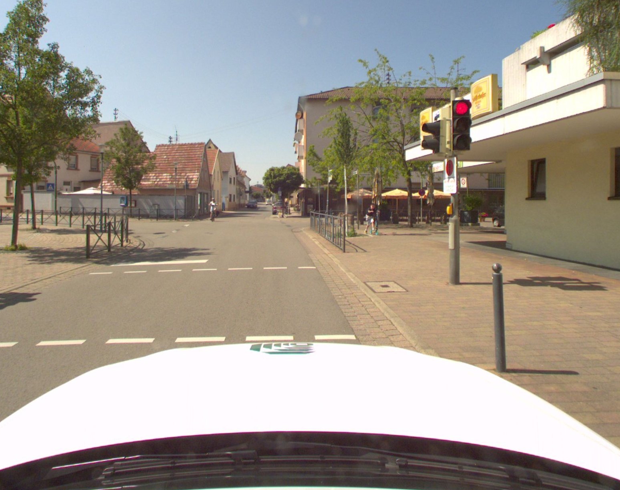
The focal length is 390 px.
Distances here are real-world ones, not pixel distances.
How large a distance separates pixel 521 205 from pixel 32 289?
37.5ft

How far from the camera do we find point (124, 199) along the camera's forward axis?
33221 millimetres

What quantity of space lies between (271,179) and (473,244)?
27.3 metres

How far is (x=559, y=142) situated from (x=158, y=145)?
128 ft

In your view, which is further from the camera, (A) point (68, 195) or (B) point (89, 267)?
(A) point (68, 195)

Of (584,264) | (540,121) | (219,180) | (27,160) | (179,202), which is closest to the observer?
(540,121)

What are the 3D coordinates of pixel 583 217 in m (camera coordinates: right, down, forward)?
(5.76, -0.64, 8.86)

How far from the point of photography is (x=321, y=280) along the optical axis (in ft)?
23.8

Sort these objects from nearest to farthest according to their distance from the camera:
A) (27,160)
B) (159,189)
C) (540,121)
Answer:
1. (540,121)
2. (27,160)
3. (159,189)

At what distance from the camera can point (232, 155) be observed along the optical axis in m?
58.9

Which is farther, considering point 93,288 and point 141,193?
point 141,193

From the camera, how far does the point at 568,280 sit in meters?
6.98

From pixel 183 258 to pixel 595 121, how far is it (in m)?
9.29

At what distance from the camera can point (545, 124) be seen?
23.8 feet

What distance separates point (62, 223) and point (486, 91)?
27348 millimetres

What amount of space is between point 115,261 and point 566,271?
10103 millimetres

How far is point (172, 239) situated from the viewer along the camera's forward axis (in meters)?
16.6

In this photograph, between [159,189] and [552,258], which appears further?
[159,189]

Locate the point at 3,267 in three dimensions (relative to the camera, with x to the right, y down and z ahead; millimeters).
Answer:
(-7166, 530, 8500)

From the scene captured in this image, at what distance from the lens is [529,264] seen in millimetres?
8450

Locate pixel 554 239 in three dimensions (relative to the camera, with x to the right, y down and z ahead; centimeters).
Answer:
(563, -20, 972)

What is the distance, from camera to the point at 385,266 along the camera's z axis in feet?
27.8

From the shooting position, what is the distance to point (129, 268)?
8.71m
